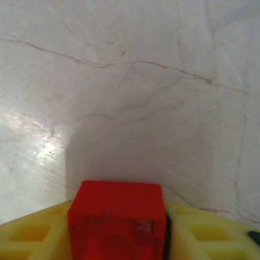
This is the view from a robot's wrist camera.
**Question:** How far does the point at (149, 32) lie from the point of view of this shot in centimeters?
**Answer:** It's 7.1 cm away.

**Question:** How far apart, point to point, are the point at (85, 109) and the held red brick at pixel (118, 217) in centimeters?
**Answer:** 4.0 cm

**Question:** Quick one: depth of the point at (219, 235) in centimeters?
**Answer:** That's 7.0 cm.

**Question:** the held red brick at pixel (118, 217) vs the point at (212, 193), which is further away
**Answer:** The point at (212, 193) is the farther one.

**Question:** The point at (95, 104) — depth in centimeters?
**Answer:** It's roughly 8.0 cm from the lens.

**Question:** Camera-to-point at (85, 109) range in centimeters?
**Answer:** 8.1 cm or so.

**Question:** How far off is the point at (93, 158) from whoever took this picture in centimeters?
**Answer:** Around 8.7 cm.

